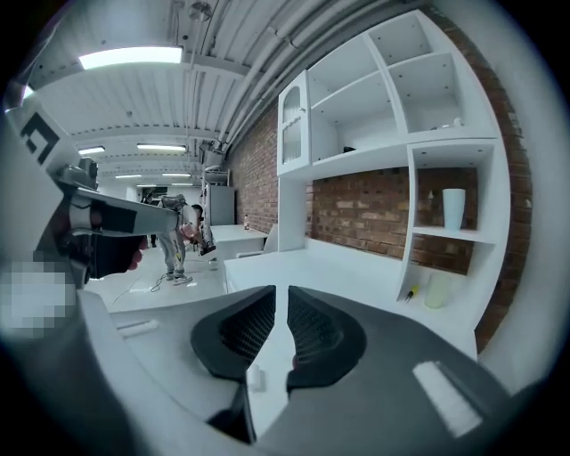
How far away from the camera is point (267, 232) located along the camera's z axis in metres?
1.691

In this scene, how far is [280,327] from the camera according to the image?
295 mm

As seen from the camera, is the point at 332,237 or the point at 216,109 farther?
the point at 216,109

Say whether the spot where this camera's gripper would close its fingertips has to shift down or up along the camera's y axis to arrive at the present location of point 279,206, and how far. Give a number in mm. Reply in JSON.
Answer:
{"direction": "up", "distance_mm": 165}

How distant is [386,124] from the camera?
0.472 metres

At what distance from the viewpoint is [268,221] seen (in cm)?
165.3

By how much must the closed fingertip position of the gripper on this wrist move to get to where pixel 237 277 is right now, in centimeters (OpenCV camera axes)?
(-19.7, 18.7, 44.5)

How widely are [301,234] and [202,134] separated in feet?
10.849

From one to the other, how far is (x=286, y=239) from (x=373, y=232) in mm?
553

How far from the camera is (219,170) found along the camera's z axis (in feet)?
10.144

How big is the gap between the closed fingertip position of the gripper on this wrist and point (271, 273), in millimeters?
532

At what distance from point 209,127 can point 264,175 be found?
2279mm

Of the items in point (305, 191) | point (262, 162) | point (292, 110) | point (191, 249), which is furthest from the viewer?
point (191, 249)

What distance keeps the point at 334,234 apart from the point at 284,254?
367 millimetres

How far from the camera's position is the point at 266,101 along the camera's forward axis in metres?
1.485

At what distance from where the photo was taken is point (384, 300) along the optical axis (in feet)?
1.166

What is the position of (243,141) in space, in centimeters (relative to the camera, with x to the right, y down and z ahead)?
(-79.2, -162.8, 236.6)

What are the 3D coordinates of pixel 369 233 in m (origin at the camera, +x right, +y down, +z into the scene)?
(0.488, 0.061, 0.689)

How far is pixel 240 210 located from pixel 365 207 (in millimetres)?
2262

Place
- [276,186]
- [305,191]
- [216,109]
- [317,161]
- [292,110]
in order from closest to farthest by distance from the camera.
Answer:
[317,161]
[292,110]
[305,191]
[276,186]
[216,109]

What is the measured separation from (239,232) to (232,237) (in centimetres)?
33.8

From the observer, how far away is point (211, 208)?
8.038 feet

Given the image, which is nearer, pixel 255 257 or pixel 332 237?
pixel 255 257

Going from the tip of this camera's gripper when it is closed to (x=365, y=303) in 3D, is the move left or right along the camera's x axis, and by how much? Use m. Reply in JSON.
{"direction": "right", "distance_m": 0.276}

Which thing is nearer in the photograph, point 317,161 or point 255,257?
point 317,161

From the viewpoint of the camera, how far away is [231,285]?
0.621 m

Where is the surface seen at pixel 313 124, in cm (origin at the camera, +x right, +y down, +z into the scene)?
(15.9, -51.7, 60.0)
